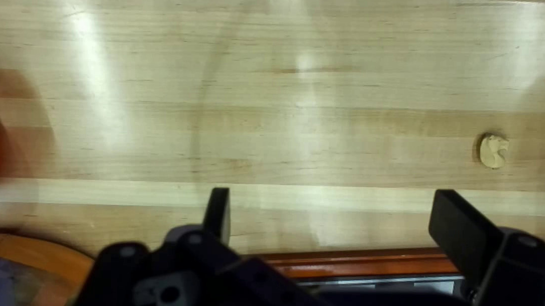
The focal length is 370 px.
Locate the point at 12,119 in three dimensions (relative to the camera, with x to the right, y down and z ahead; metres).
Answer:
(-0.248, -0.032, 0.348)

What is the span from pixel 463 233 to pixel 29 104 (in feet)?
1.220

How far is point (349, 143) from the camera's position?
1.183 ft

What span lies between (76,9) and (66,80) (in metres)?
0.064

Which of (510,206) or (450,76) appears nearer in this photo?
(450,76)

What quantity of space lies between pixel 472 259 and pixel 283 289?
8.2 centimetres

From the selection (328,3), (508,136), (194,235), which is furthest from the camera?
(508,136)

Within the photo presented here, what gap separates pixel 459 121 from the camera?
357mm

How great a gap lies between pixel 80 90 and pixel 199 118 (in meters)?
0.113

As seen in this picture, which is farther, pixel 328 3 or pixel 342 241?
pixel 342 241

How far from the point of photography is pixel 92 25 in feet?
1.065

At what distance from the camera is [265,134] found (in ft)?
1.170

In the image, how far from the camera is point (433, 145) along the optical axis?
0.363 metres

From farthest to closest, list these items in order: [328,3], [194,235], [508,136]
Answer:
1. [508,136]
2. [328,3]
3. [194,235]

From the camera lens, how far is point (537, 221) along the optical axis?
1.278 ft

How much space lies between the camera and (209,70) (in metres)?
0.338

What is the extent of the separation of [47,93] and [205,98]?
148 millimetres

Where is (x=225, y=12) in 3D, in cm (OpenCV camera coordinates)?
(-4.1, -12.3, 32.4)

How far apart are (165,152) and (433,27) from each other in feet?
0.892

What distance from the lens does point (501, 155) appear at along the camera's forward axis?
362 millimetres

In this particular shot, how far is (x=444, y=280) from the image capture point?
0.373m

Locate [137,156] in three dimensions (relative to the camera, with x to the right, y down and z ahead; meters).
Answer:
(-0.133, 0.004, 0.361)
